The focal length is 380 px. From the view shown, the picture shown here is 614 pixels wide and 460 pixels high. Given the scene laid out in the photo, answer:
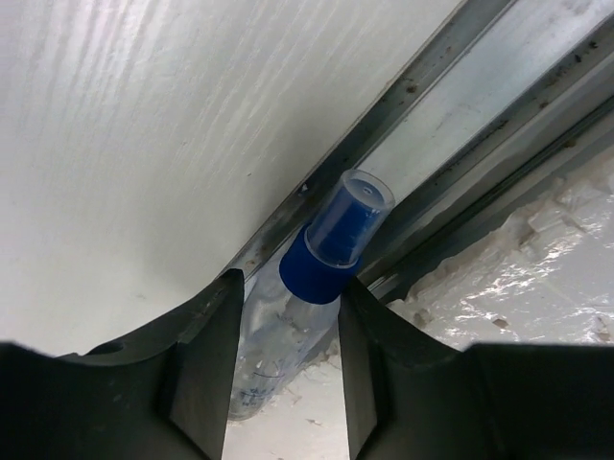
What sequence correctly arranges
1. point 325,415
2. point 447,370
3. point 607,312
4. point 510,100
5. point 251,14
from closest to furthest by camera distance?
point 447,370 → point 251,14 → point 510,100 → point 607,312 → point 325,415

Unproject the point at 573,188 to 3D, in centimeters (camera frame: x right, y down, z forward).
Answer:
(7.1, -1.2, 9.7)

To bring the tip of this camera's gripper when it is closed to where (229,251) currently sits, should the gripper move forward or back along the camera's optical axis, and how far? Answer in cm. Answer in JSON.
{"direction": "back", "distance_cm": 2.9}

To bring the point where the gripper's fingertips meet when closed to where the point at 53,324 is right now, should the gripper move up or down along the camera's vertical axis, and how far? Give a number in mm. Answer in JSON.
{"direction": "down", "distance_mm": 20}

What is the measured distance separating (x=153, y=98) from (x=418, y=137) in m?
0.071

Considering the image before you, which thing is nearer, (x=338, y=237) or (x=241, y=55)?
(x=241, y=55)

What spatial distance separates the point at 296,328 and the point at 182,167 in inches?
2.54

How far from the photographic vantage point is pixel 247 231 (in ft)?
0.379

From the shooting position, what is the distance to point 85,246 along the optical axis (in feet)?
0.406

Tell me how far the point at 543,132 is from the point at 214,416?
122 millimetres

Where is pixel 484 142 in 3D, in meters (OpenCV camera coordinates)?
(0.053, -0.027, 0.109)

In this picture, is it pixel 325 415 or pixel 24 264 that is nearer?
pixel 24 264

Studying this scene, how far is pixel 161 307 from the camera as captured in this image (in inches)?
5.56

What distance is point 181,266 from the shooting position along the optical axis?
12.7cm

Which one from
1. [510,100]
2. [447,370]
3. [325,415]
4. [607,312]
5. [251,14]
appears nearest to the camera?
[447,370]

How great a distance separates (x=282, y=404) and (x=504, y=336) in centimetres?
10.4

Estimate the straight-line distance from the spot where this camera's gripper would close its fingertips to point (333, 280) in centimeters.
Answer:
3.9

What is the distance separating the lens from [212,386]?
0.319 feet

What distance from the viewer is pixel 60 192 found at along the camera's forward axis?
0.362 ft

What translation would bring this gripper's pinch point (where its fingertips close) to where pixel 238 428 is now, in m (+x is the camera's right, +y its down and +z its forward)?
(-0.029, 0.087, 0.051)

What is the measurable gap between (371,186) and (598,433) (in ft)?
0.262

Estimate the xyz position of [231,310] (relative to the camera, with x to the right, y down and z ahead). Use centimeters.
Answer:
(-2.3, 2.4, 12.1)

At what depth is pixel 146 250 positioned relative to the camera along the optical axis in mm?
123

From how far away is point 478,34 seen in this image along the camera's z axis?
9.0cm

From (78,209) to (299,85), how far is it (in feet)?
0.257

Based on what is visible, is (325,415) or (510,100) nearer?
(510,100)

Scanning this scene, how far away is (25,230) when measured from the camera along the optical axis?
121 millimetres
